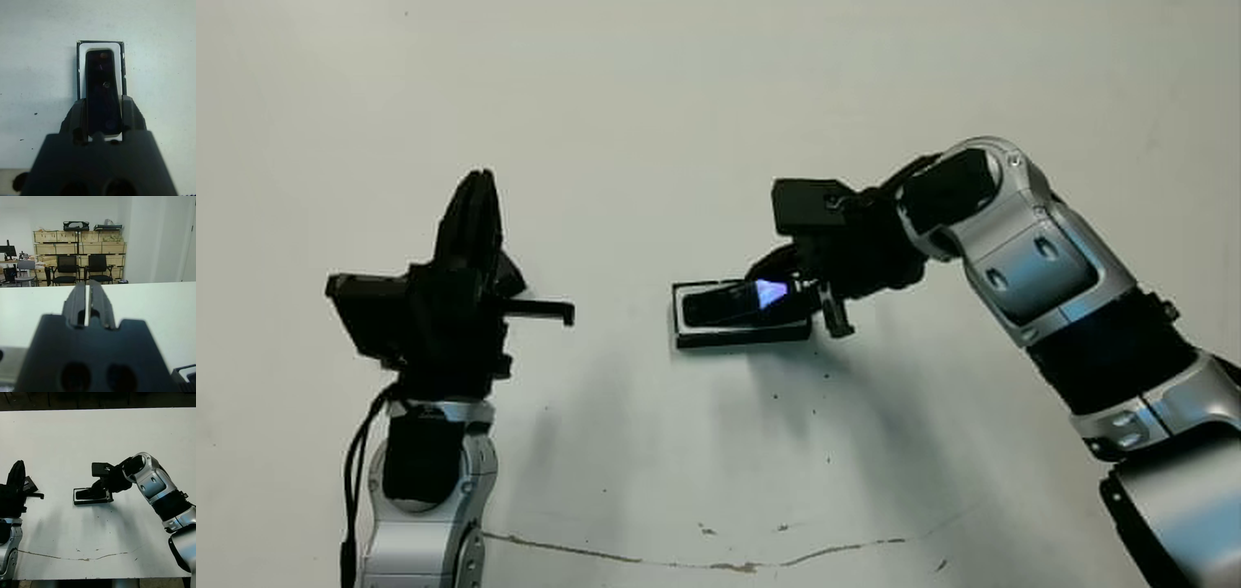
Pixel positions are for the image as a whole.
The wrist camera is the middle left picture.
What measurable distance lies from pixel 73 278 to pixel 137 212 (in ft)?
6.305

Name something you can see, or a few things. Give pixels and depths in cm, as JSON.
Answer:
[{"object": "monitor", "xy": [6, 249], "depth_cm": 300.1}]

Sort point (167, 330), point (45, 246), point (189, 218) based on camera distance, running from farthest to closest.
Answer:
point (45, 246)
point (189, 218)
point (167, 330)

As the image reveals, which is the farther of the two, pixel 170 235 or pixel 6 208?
pixel 6 208

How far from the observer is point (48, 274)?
2.452m

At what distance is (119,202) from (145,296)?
3.686 meters

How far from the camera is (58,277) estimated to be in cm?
269.2

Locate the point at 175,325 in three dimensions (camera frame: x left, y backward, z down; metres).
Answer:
(-0.195, -0.321, 0.081)

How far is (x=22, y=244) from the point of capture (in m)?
3.715

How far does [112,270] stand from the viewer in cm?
313.4

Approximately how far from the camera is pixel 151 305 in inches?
17.58

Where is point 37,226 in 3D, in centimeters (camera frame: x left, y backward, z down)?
(166.3, -319.2, -186.2)

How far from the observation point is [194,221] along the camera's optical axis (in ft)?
7.088

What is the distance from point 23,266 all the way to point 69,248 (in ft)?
3.947

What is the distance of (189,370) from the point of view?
0.520ft

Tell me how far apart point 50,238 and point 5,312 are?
10.174 feet

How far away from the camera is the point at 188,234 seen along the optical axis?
7.686 ft

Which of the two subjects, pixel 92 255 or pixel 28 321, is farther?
pixel 92 255
